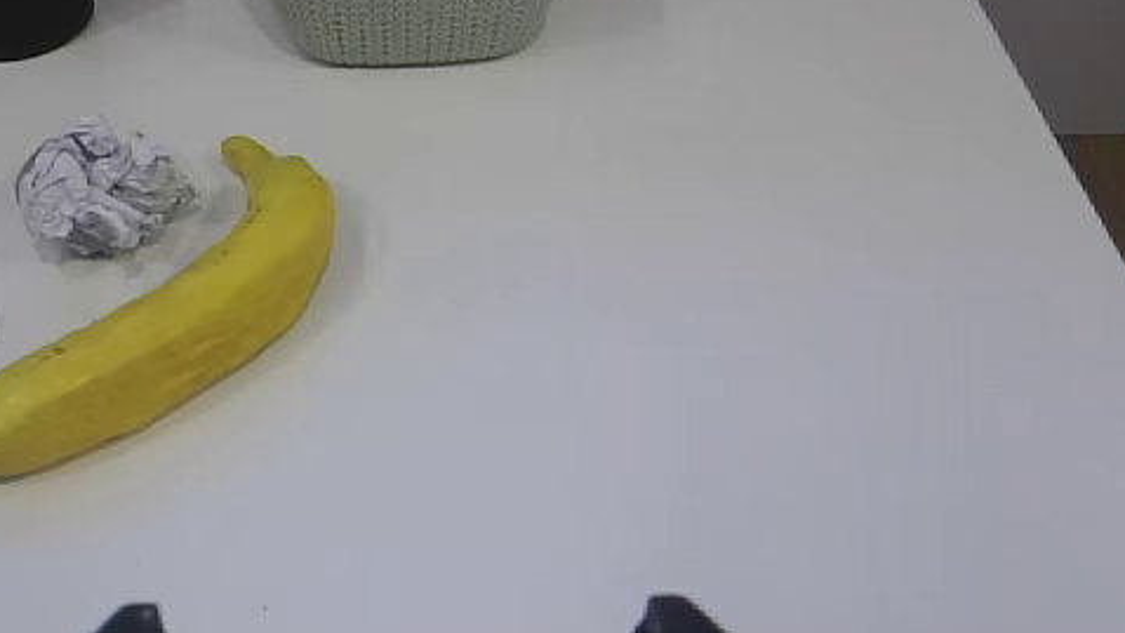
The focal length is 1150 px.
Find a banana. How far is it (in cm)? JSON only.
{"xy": [125, 370], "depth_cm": 39.1}
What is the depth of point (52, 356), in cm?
39.1
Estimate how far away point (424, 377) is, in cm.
42.7
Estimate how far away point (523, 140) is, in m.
0.513
